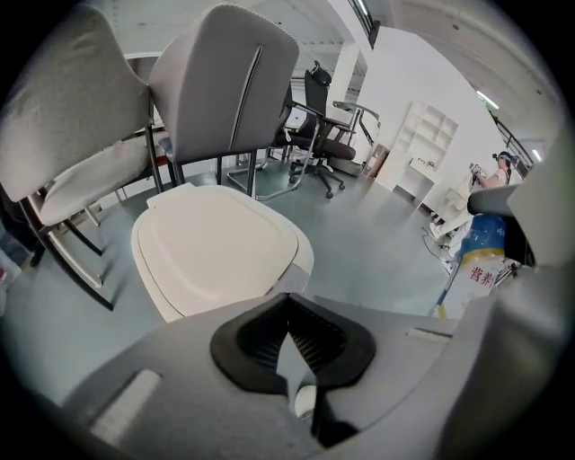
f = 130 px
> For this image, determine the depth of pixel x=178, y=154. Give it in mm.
about 283 mm
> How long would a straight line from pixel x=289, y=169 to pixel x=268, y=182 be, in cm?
about 53.0 cm
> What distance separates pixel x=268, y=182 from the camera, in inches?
about 47.4 in
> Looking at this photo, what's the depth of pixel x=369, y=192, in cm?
about 168.1 cm
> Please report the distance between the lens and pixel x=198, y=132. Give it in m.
about 0.278 m
